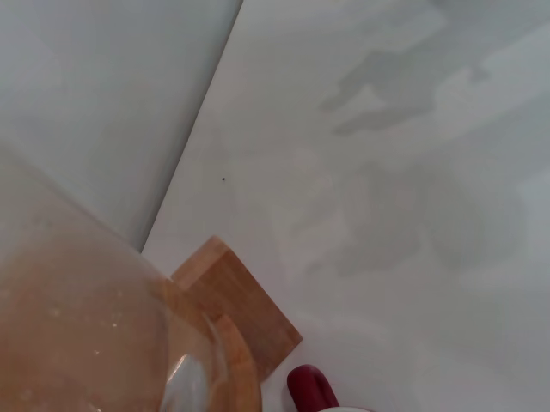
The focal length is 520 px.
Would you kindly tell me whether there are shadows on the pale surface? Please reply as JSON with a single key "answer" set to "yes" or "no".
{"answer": "yes"}

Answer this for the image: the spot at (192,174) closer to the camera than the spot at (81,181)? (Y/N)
N

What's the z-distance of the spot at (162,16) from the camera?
483 millimetres

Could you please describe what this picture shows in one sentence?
A close-up view of a pale surface with soft shadows on it, a wooden block-like piece near the bottom, part of a rounded red object at the lower edge, and a blurry translucent object with brownish tones at the lower left.

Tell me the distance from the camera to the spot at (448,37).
458 millimetres

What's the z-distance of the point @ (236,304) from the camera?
287 millimetres

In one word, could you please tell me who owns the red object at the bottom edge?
Unknown

